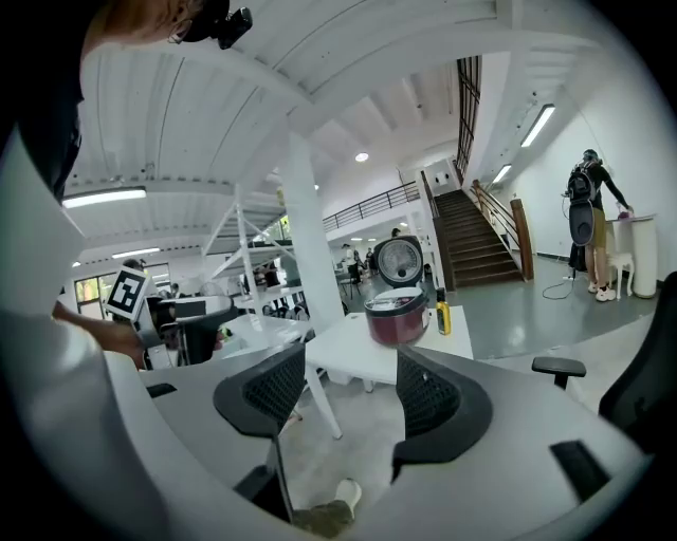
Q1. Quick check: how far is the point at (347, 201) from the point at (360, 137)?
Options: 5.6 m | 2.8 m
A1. 2.8 m

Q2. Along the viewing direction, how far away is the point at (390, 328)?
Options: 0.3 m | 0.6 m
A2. 0.6 m

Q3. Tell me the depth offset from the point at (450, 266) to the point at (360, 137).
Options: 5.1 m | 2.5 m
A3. 2.5 m

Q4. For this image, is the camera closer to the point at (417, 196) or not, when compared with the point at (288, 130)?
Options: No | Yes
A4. No

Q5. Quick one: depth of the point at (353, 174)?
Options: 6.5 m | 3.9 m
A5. 6.5 m

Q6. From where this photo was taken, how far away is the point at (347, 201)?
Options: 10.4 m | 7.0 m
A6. 7.0 m

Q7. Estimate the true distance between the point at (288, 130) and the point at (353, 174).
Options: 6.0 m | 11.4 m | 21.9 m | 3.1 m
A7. 6.0 m

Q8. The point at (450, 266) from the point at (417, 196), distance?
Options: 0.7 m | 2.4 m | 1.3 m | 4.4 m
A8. 4.4 m

